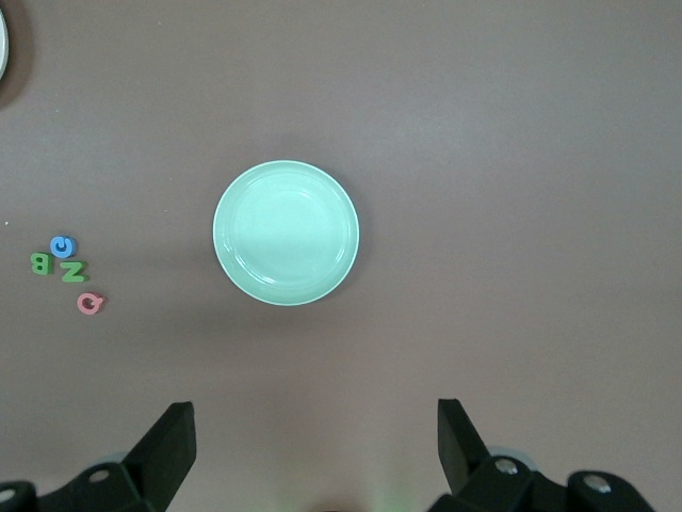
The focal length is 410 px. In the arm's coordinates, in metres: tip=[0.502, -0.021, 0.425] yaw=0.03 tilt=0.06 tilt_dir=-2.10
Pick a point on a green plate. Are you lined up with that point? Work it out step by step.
Green plate: at (285, 232)
Where the gripper would land: (342, 250)
Gap right in the picture ≈ -0.080 m
Gap up in the picture ≈ 0.026 m
Picture right, in the arm's axes = (cos(yaw), sin(yaw)) = (cos(0.03), sin(0.03)) = (1.000, 0.030)
Picture up, in the arm's axes = (-sin(yaw), cos(yaw)) = (-0.030, 1.000)
Move = gap right × picture right + gap up × picture up = -0.080 × (1.000, 0.030) + 0.026 × (-0.030, 1.000) = (-0.081, 0.024) m
New position = tip + move = (0.502, -0.021) + (-0.081, 0.024) = (0.421, 0.003) m
Length of the move = √((-0.081)² + 0.024²) = 0.084 m
Lined up (within 0.02 m)? 0.084 ≥ 0.02, so no
